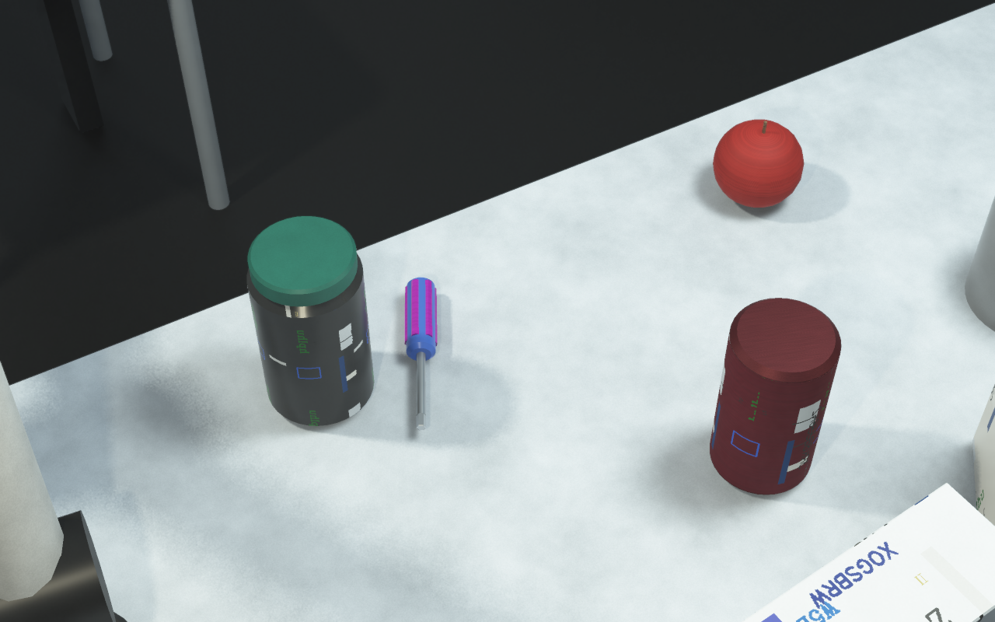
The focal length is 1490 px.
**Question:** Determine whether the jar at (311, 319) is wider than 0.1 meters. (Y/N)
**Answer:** N

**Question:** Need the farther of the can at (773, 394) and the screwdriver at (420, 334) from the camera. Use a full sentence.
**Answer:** Of the can at (773, 394) and the screwdriver at (420, 334), the more distant from the viewpoint is the screwdriver.

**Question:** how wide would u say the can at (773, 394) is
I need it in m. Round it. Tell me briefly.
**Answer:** The true width of the can at (773, 394) is 0.06 meters.

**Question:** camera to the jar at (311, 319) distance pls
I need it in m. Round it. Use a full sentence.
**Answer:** From the look of it, the jar at (311, 319) is 0.90 meters from the camera.

